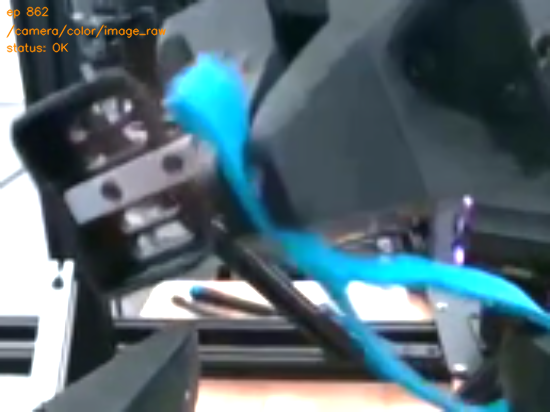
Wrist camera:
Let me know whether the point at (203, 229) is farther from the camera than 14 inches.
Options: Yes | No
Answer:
No
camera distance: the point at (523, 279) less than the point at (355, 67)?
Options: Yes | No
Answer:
No
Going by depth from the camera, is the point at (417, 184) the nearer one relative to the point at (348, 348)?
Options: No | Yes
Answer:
Yes
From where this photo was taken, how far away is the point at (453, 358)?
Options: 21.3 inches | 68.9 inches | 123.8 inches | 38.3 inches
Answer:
21.3 inches
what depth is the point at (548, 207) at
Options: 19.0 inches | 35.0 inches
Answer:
19.0 inches
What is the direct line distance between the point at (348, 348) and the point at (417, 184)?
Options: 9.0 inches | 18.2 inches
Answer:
18.2 inches
